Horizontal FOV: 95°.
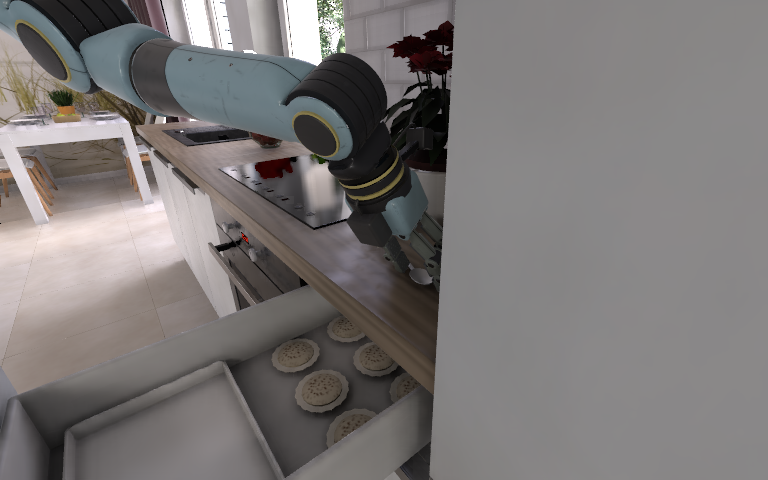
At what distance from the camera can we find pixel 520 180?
0.193 m

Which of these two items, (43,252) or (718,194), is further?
(43,252)

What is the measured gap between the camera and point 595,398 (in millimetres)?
193

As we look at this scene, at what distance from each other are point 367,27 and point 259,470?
130.5 centimetres

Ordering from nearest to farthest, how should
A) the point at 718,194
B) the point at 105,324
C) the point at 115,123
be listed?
1. the point at 718,194
2. the point at 105,324
3. the point at 115,123

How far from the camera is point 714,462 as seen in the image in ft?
0.511

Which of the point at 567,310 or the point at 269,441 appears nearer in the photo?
the point at 567,310

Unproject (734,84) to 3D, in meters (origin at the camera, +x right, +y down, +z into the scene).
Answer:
(0.119, -0.053, 0.120)

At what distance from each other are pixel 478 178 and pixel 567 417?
153mm

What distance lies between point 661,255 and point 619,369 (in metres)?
0.065

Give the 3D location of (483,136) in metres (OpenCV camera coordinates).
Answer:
(0.057, -0.060, 0.204)

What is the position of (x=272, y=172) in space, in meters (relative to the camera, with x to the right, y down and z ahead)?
(-0.306, -0.185, 0.967)

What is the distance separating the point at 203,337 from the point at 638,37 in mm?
540

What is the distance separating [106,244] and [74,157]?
257.6cm

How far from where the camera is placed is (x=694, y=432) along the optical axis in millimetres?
159

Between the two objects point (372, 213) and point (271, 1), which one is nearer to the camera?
point (372, 213)

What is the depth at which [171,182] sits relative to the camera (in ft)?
5.453

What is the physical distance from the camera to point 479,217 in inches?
8.75

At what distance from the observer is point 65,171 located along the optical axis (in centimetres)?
433.5

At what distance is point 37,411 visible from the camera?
396mm

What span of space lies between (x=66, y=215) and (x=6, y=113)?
1.744 metres

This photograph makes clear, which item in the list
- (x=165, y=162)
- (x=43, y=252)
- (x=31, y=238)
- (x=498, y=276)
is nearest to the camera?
(x=498, y=276)

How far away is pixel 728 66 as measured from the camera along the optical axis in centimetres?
11.9
